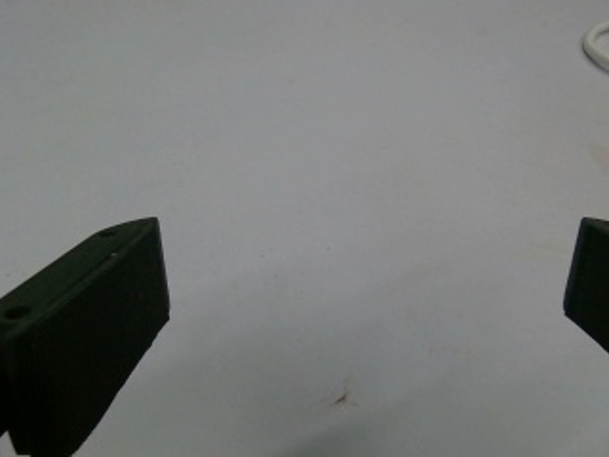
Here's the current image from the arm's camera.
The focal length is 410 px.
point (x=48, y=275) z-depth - 7 cm
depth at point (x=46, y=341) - 6 cm
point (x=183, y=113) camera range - 24 cm
